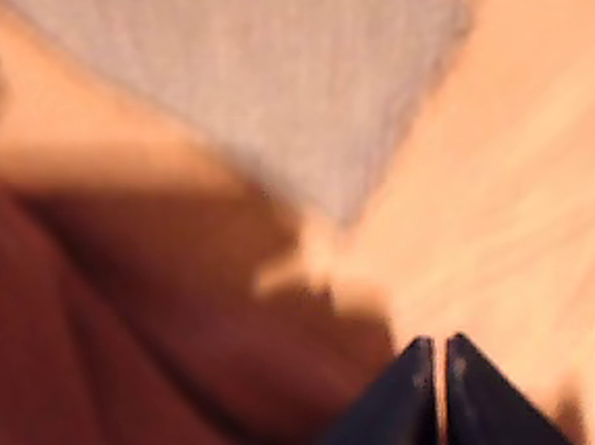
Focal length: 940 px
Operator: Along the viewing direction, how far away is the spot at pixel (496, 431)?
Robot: 10.0 centimetres
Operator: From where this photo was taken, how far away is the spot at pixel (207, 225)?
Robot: 27.9 centimetres
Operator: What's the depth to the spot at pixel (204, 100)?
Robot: 28.4 centimetres
